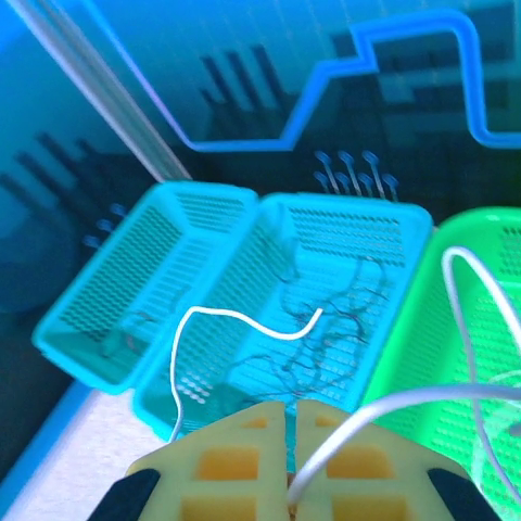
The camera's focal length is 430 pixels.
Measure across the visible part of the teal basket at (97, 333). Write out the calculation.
Physical span ≈ 35.9 cm
Edges: (70, 374), (219, 184)
Span in pixels = √((219 − 70)² + (374 − 184)²) = 241 px
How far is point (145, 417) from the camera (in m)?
0.47
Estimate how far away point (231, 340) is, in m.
0.59
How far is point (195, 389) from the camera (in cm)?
55.8
